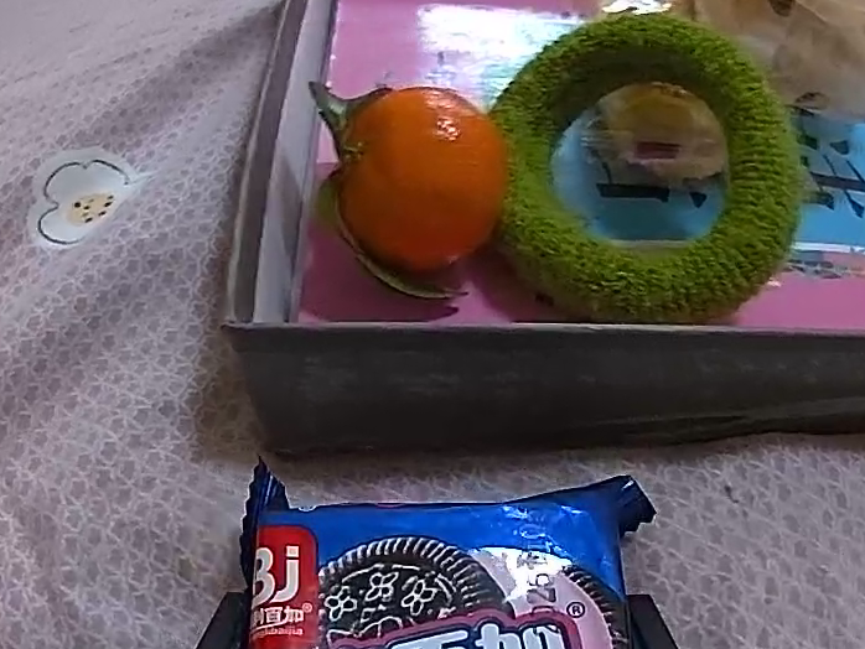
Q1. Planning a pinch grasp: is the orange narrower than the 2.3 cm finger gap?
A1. no

